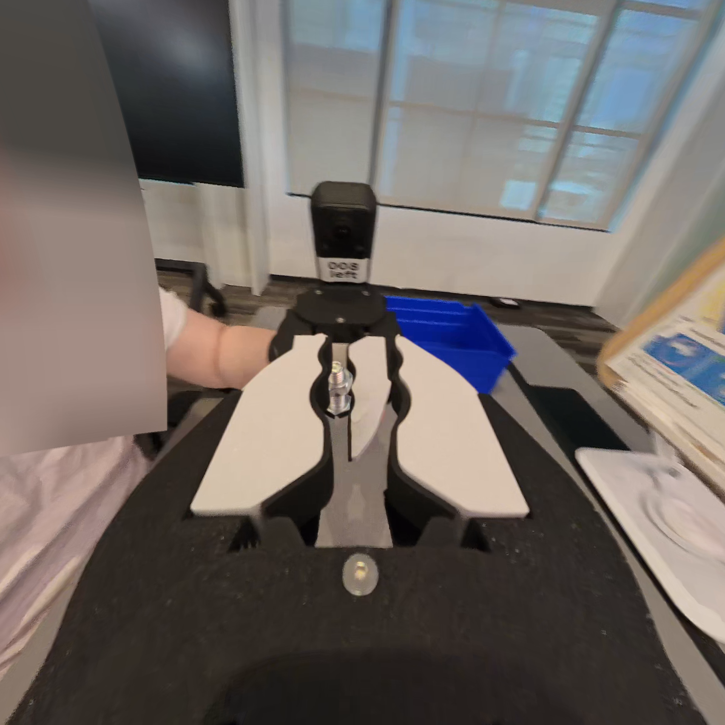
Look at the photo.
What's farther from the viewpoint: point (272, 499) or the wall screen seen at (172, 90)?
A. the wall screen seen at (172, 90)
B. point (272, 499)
A.
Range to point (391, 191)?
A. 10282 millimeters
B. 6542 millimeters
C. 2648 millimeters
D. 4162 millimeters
C.
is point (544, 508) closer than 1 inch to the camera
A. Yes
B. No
B.
